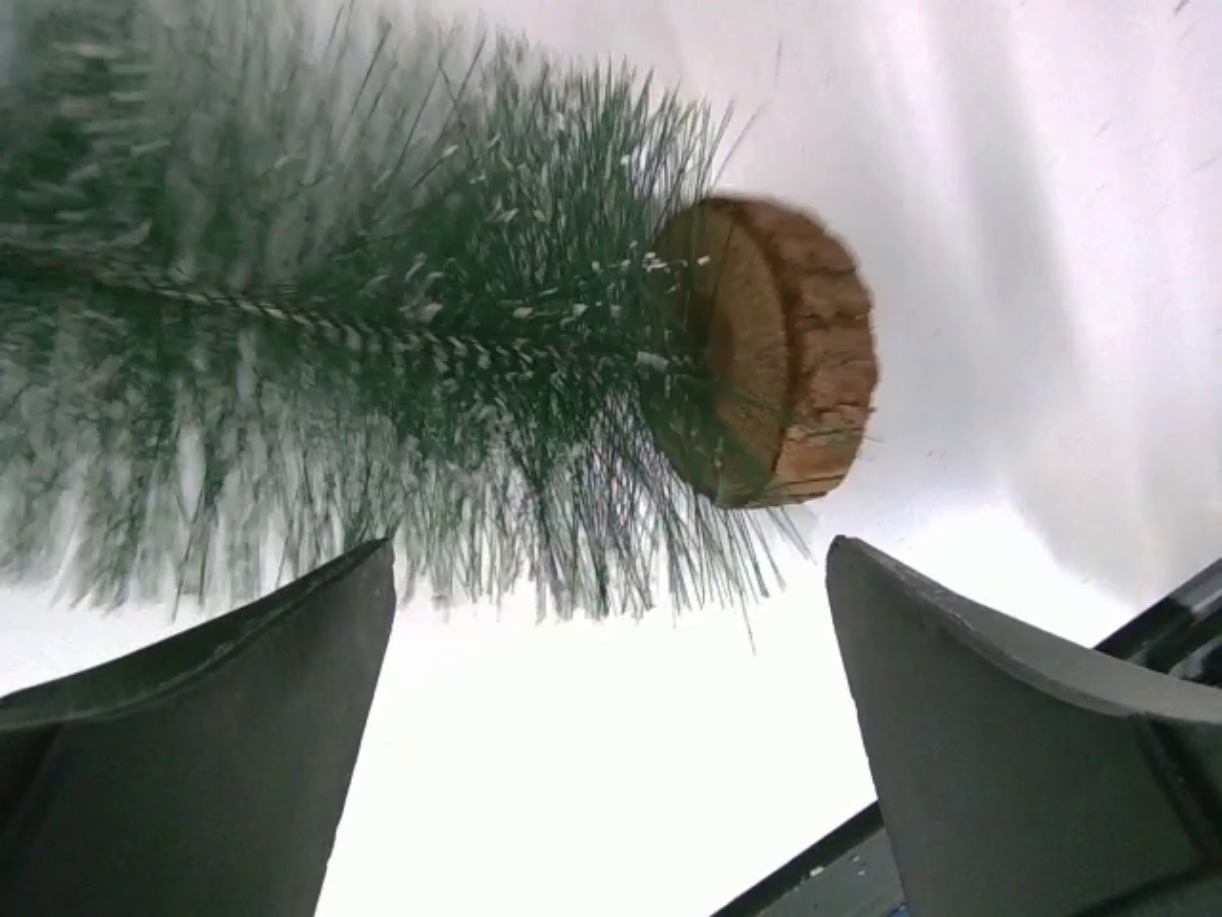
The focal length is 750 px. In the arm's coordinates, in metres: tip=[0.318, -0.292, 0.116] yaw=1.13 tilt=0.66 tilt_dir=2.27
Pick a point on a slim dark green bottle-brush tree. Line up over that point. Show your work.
Slim dark green bottle-brush tree: at (337, 295)
Where the gripper would land: (517, 435)
Error right in the picture ≈ -0.050 m
Error up in the picture ≈ 0.047 m
Picture right, in the arm's axes = (cos(yaw), sin(yaw)) = (cos(1.13), sin(1.13)) = (0.427, 0.904)
Picture up, in the arm's axes = (-sin(yaw), cos(yaw)) = (-0.904, 0.427)
Move = error right × picture right + error up × picture up = -0.050 × (0.427, 0.904) + 0.047 × (-0.904, 0.427) = (-0.064, -0.025) m
New position = tip + move = (0.318, -0.292) + (-0.064, -0.025) = (0.254, -0.317) m
Distance to move = √((-0.064)² + (-0.025)²) = 0.069 m
Already lined up (within 0.02 m)? 0.069 ≥ 0.02, so no
